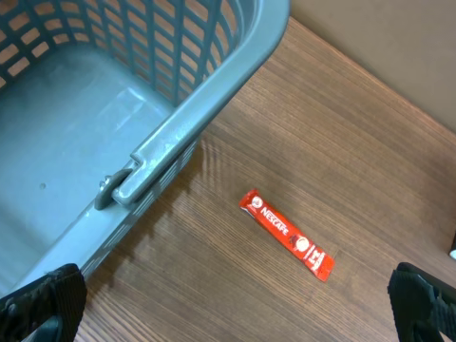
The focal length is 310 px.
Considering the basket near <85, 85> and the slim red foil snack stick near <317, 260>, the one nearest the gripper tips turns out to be the slim red foil snack stick.
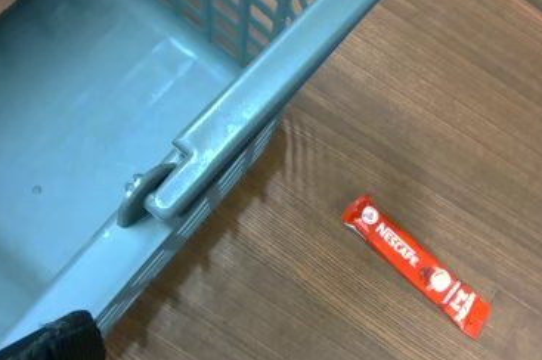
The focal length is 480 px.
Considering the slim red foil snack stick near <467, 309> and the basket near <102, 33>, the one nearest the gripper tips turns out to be the slim red foil snack stick.
